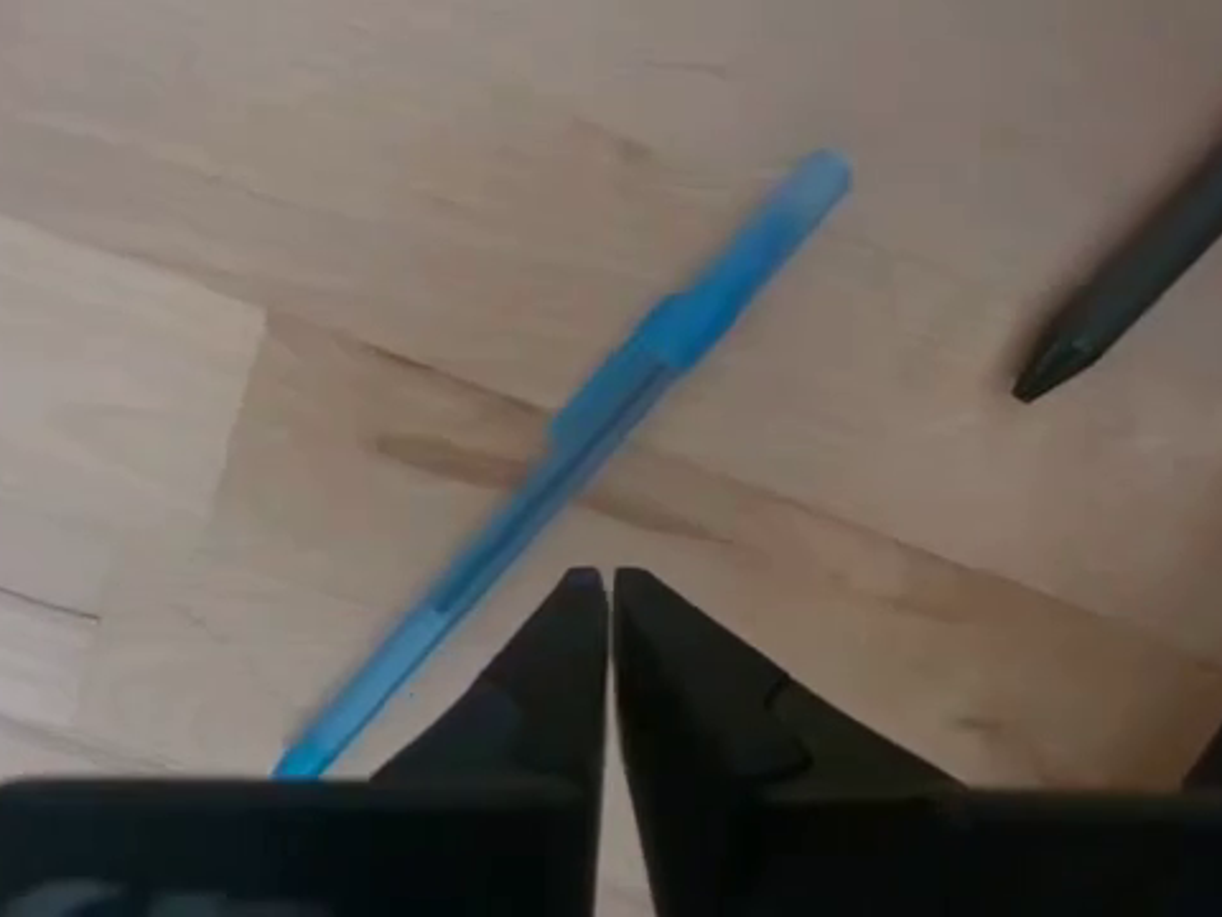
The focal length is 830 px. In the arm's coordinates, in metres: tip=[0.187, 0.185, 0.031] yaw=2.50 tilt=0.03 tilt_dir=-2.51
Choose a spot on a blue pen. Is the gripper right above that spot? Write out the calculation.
Blue pen: at (571, 459)
Where the gripper would land: (589, 484)
Offset right in the picture: about -0.003 m
Offset up in the picture: about 0.004 m
Picture right, in the arm's axes = (cos(yaw), sin(yaw)) = (cos(2.50), sin(2.50)) = (-0.801, 0.598)
Picture up, in the arm's axes = (-sin(yaw), cos(yaw)) = (-0.598, -0.801)
Move = offset right * picture right + offset up * picture up = -0.003 * (-0.801, 0.598) + 0.004 * (-0.598, -0.801) = (0.000, -0.005) m
New position = tip + move = (0.187, 0.185) + (0.000, -0.005) = (0.187, 0.180) m
Distance to move = sqrt(0.000^2 + (-0.005)^2) = 0.005 m
Lined up (within 0.02 m)? 0.005 < 0.02, so yes
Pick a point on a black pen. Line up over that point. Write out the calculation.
Black pen: at (1195, 217)
Where the gripper would land: (589, 484)
Offset right in the picture: about 0.095 m
Offset up in the picture: about 0.046 m
Picture right, in the arm's axes = (cos(yaw), sin(yaw)) = (cos(2.50), sin(2.50)) = (-0.801, 0.598)
Picture up, in the arm's axes = (-sin(yaw), cos(yaw)) = (-0.598, -0.801)
Move = offset right * picture right + offset up * picture up = 0.095 * (-0.801, 0.598) + 0.046 * (-0.598, -0.801) = (-0.104, 0.020) m
New position = tip + move = (0.187, 0.185) + (-0.104, 0.020) = (0.083, 0.205) m
Distance to move = sqrt((-0.104)^2 + 0.020^2) = 0.106 m
Already lined up (within 0.02 m)? 0.106 >= 0.02, so no
